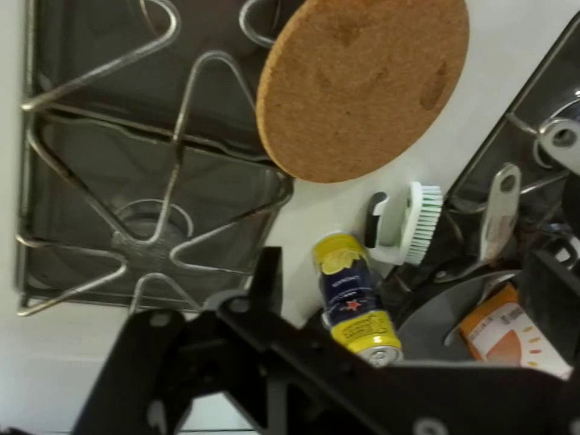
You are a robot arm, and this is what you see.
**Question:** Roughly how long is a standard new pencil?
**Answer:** A standard new pencil is about 19 centimetres long.

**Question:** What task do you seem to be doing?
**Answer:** I may be tidying or picking up items around a stove, though the exact task isn't clear.

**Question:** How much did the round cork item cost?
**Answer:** I can't tell its price from a photo.

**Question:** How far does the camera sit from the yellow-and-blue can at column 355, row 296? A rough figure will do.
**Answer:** 400 millimeters

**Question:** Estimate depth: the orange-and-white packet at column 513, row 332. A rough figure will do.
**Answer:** 481 millimeters

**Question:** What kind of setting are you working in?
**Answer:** A kitchen, over a stove top

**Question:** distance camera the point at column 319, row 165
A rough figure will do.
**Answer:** 361 millimeters

